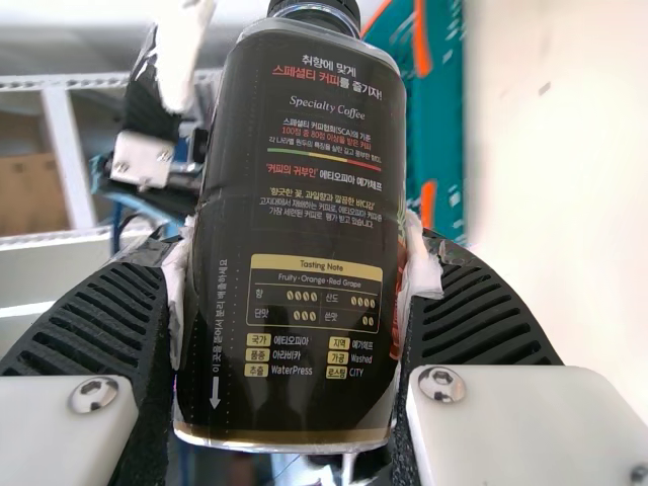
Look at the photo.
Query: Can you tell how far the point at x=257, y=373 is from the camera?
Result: It's roughly 8.6 cm from the lens.
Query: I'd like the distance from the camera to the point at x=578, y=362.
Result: About 36.9 cm from the camera.
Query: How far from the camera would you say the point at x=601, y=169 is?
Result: Looks like 32.0 cm.
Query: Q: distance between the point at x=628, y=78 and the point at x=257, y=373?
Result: Looks like 34.6 cm.
